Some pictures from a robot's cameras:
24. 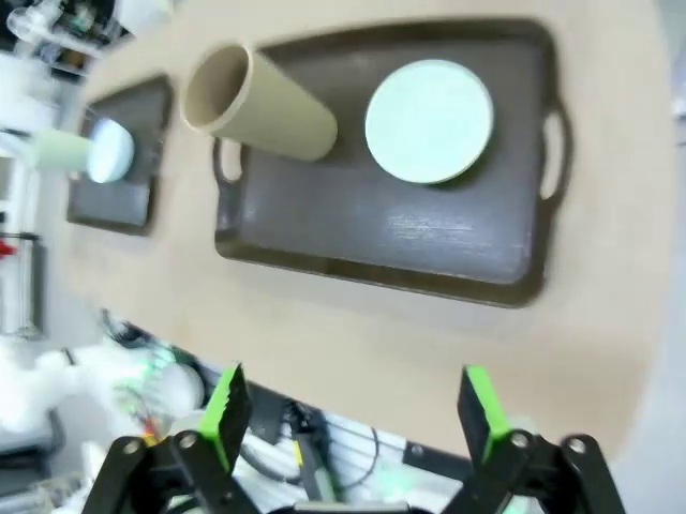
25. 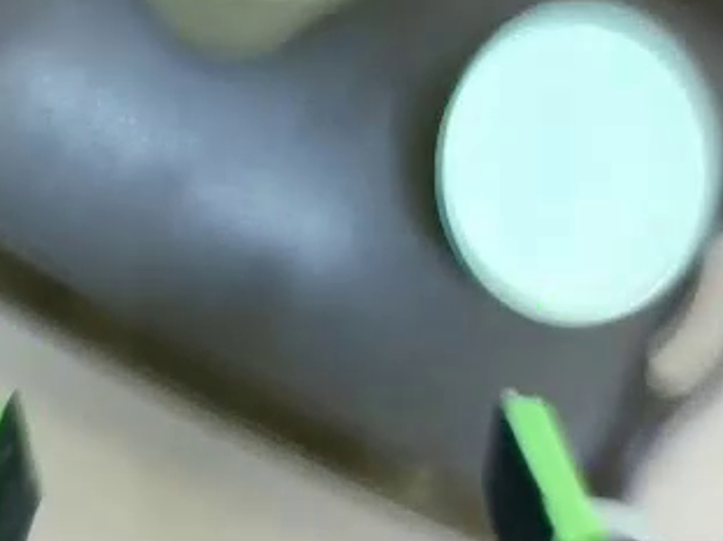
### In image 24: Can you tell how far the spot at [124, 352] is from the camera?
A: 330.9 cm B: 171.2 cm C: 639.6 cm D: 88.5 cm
D

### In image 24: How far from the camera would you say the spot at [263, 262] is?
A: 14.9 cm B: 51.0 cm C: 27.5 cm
B

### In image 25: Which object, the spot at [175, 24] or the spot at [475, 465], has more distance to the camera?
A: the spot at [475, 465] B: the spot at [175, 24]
A

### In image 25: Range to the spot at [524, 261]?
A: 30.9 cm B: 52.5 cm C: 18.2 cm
A

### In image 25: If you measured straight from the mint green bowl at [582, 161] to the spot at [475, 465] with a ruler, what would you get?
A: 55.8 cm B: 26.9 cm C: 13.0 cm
C

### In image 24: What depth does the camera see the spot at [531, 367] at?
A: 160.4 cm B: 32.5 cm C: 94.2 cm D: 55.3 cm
B

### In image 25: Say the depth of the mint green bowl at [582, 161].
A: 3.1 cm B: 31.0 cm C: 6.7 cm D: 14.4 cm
B

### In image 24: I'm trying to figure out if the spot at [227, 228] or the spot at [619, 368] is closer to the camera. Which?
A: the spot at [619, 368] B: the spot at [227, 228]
A

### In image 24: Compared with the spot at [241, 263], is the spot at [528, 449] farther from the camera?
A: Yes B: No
B

